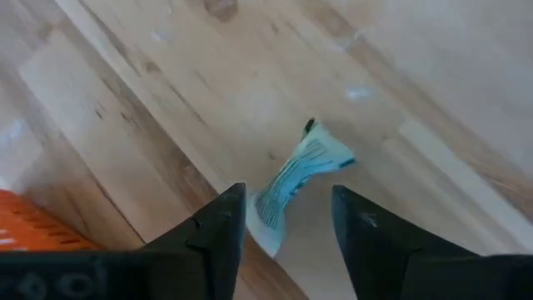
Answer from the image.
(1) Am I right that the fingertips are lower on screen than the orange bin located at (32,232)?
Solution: No.
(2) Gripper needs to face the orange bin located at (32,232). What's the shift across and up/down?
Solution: Shift 12 centimetres left and 2 centimetres down.
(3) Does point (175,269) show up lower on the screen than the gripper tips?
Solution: Yes.
